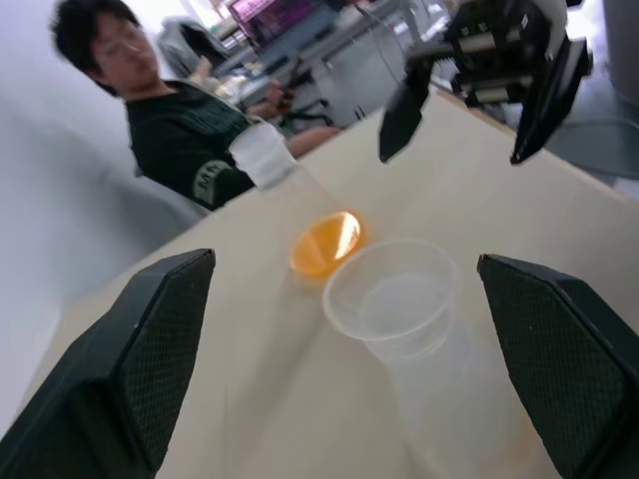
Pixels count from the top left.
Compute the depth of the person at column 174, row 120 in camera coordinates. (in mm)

Roughly 968 mm.

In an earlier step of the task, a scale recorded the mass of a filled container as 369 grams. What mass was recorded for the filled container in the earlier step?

The recorded mass of the filled container was 369 grams.

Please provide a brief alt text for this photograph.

A tilted view from a robotic gripper shows translucent vessels and an orange item on a table, with a person seated in the background.

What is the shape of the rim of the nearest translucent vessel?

The rim of the nearest translucent vessel is round.

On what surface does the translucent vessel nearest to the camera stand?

The nearest translucent vessel stands on the pale tabletop.

